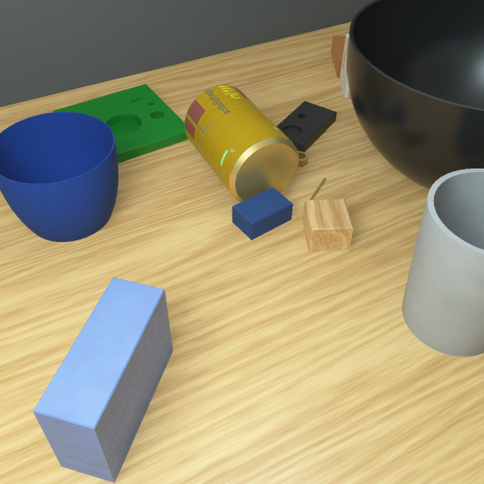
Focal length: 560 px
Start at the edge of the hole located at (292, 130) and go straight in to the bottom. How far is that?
0.3 cm

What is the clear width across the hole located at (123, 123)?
4.0 cm

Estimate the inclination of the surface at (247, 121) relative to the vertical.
88 degrees

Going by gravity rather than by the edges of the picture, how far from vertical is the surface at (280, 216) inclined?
0 degrees

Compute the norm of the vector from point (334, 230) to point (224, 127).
14.1 cm

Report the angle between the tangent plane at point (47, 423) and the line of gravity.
0 degrees

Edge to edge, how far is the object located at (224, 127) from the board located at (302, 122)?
2.4 cm

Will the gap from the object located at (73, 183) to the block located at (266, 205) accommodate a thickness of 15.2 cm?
no

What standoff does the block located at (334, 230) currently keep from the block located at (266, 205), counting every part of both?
1.0 cm

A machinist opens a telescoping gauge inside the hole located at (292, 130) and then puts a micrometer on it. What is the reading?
2.1 cm

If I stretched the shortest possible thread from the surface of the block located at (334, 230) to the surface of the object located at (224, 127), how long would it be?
3.8 cm

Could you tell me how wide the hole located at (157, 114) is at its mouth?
1.5 cm

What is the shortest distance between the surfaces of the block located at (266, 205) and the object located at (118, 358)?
13.3 cm

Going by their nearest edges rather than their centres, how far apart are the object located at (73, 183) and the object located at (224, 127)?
8.3 cm

